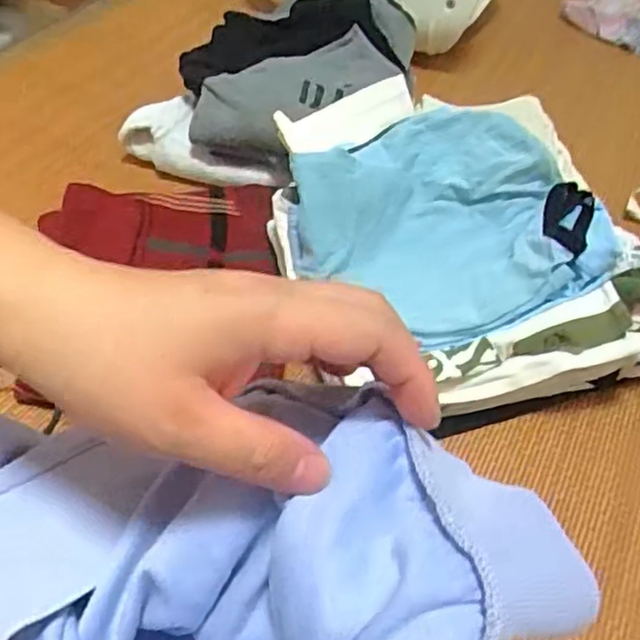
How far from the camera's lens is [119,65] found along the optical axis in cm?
94.8

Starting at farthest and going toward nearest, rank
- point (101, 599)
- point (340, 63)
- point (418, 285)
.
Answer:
point (340, 63)
point (418, 285)
point (101, 599)

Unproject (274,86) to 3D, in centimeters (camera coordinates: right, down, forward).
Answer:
(-4.8, -24.8, 72.4)

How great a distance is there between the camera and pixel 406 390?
22.7 centimetres

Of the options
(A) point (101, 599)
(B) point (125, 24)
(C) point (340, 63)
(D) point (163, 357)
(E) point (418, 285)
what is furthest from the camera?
(B) point (125, 24)

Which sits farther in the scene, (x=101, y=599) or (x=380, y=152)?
(x=380, y=152)

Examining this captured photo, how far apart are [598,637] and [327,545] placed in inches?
14.09

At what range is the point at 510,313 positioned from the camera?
57.0 cm

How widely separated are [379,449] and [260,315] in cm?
6.7

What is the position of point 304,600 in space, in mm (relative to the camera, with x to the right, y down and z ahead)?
(-5, 84, 204)

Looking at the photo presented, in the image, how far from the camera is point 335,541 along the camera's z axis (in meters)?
0.214

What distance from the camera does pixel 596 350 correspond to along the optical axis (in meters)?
0.554

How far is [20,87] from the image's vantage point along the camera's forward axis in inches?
37.24

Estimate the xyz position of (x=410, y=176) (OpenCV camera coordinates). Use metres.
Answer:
(0.084, -0.134, 0.633)

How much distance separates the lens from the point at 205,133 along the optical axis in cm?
72.0

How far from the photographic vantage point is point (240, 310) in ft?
0.680

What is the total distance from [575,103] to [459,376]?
0.726 meters

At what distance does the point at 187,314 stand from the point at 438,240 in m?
0.467

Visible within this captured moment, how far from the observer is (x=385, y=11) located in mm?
782

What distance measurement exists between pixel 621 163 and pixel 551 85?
165mm

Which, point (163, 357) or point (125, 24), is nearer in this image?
point (163, 357)

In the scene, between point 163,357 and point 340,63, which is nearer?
point 163,357

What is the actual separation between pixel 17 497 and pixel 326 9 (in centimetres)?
70.1
